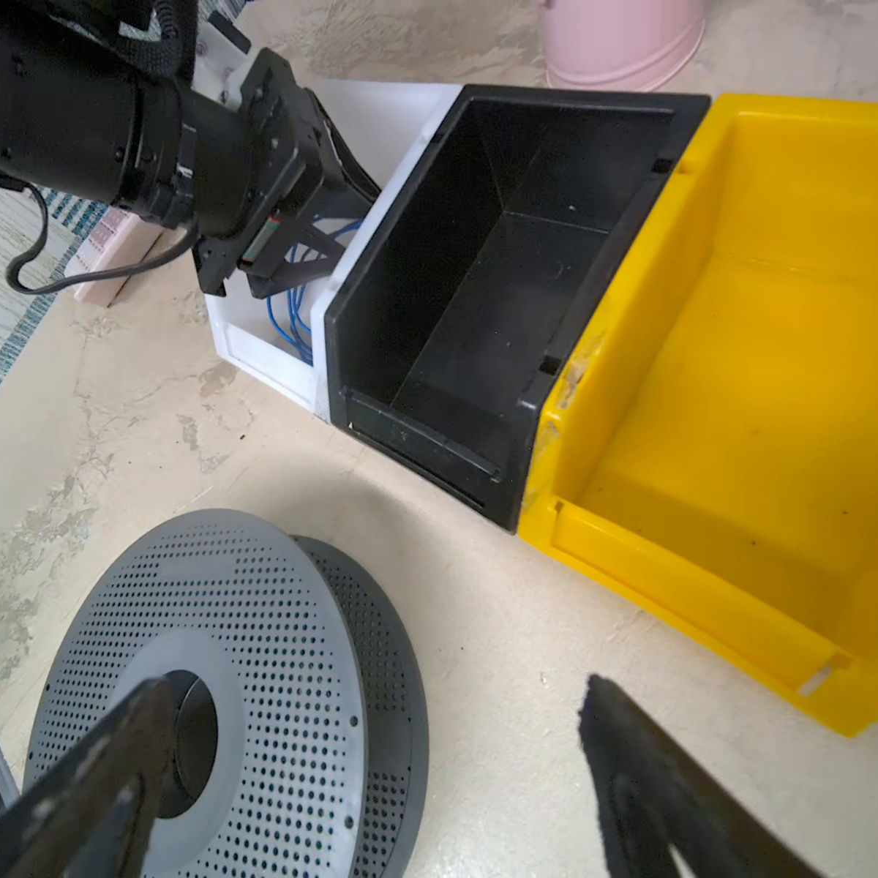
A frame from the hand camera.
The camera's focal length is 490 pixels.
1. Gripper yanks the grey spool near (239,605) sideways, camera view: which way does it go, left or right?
right
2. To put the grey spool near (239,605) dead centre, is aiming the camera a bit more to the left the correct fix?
yes
